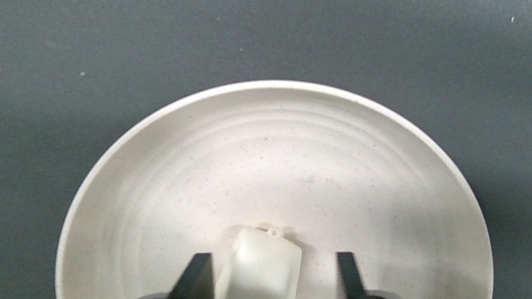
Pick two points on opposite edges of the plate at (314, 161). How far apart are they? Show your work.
Actual size: about 18.4 cm
Edges: (92, 170), (491, 285)
Size in pixels = sqrt((491 - 92)^2 + (285 - 170)^2) = 415 px
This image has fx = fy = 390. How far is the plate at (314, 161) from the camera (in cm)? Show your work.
Distance from the camera = focal length * actual size / size in pixels = 390 * 18.4 / 415 = 17.3 cm
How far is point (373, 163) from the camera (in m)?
0.181
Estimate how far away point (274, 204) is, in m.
0.188
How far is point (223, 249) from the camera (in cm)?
19.2
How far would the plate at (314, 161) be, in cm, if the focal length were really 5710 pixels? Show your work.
Distance from the camera = focal length * actual size / size in pixels = 5710 * 18.4 / 415 = 253.2 cm
